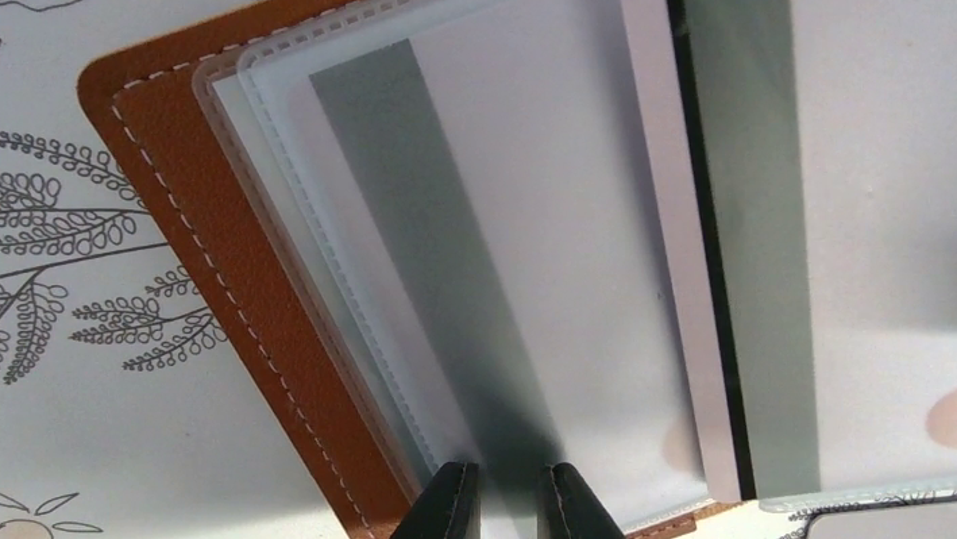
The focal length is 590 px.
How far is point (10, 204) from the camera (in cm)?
7.7
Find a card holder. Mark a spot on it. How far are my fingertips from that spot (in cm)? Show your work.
Where the fingertips would meet: at (511, 495), depth ≈ 9.5 cm
Card holder: at (456, 322), depth ≈ 8.6 cm
Ahead = object depth - fingertip depth = 8.6 - 9.5 = -0.9 cm
Right of the fingertips ≈ -0.8 cm
Down from the fingertips ≈ -2.9 cm
Distance = √(ahead² + right² + down²) = √((-0.9)² + (-0.8)² + (-2.9)²) = 3.1 cm
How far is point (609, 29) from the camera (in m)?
0.076
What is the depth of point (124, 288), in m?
0.083
